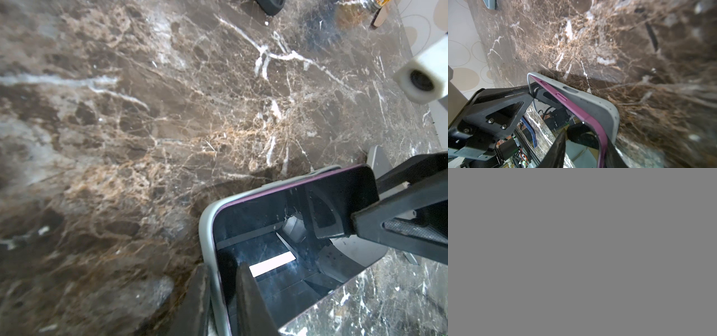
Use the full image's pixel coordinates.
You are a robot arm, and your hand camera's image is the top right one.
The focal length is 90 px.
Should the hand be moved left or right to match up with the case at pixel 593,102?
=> For alignment with the case at pixel 593,102, the direction of travel is right.
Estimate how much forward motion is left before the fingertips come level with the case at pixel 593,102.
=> In the pointing direction, the distance still to close between the jaws and the case at pixel 593,102 is 6 millimeters.
